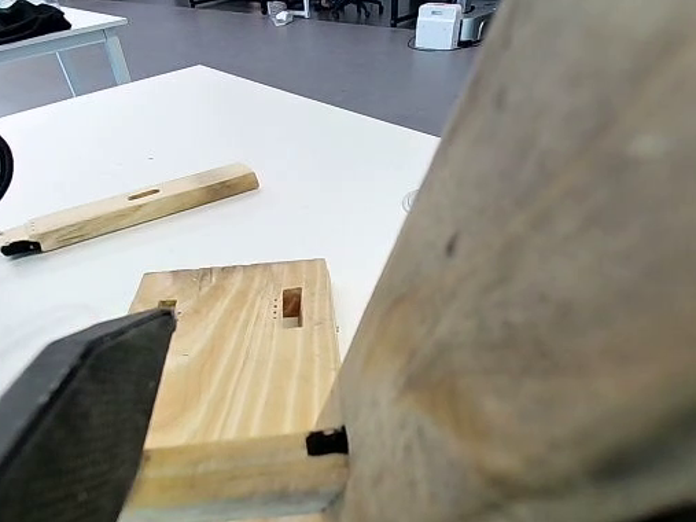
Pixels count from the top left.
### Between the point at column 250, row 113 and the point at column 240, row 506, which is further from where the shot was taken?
The point at column 250, row 113.

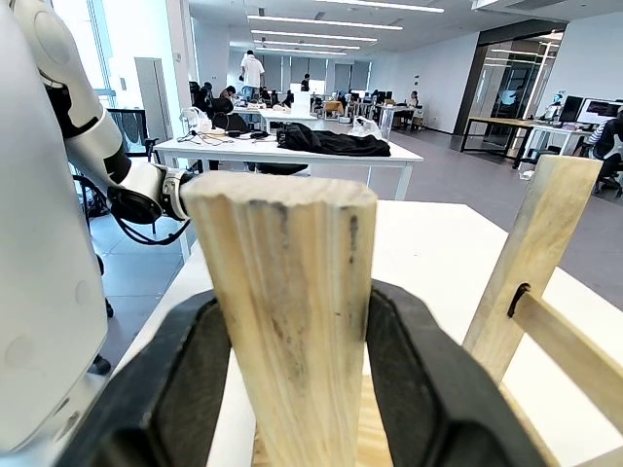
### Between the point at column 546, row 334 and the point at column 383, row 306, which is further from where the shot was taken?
The point at column 546, row 334.

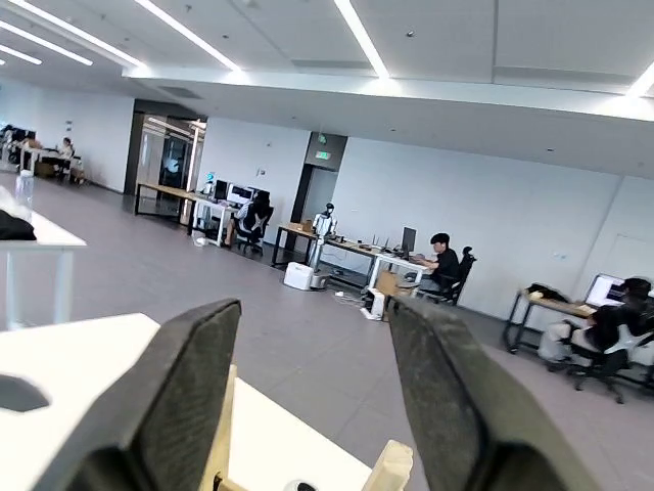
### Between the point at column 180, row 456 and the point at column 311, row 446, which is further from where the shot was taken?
The point at column 311, row 446.

